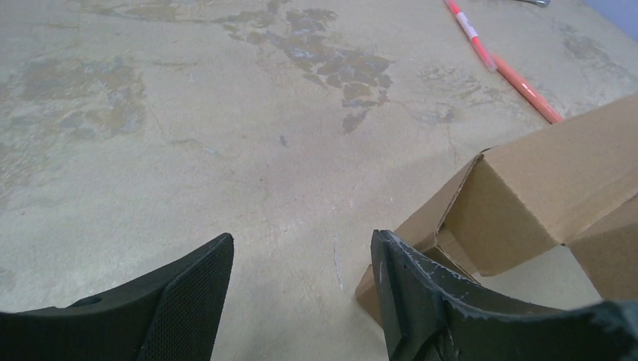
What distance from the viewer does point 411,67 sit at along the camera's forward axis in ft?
1.093

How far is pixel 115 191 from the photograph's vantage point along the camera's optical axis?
0.634 feet

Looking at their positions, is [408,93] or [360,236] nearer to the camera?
[360,236]

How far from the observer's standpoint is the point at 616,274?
11.1 centimetres

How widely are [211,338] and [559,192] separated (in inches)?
6.15

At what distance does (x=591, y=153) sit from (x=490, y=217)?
7.2 centimetres

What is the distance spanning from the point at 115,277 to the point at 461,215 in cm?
18.2

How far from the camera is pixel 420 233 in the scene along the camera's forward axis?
0.148m

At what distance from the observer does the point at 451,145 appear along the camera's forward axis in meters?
0.285

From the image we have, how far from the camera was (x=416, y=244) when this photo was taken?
142 millimetres

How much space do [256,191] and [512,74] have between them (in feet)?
1.045

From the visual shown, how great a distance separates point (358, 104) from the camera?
0.284m

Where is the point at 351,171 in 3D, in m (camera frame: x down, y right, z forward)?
(-0.009, 0.021, 0.244)

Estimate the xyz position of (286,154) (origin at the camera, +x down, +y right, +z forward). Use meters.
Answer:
(-0.021, -0.028, 0.238)

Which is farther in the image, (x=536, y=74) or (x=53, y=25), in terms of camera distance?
(x=536, y=74)

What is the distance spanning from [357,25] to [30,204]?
32.2 cm

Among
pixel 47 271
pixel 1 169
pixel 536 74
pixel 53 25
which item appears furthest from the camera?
pixel 536 74

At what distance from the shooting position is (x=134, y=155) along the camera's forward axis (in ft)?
0.686

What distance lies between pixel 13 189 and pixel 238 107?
143 mm

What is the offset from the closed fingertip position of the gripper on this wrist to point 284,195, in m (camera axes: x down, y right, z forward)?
(-0.016, -0.019, 0.071)

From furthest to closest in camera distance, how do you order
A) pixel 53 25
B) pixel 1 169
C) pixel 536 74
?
pixel 536 74 > pixel 53 25 > pixel 1 169

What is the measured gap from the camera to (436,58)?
13.90 inches

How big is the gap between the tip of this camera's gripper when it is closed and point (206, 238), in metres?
0.076

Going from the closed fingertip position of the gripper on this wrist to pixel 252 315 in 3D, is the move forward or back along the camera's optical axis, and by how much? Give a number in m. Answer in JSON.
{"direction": "forward", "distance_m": 0.027}

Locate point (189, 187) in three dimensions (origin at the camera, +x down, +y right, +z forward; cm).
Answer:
(0.3, -8.6, 20.6)

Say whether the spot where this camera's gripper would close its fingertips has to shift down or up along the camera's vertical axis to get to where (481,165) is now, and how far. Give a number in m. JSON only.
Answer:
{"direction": "up", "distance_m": 0.032}

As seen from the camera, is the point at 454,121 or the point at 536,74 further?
the point at 536,74
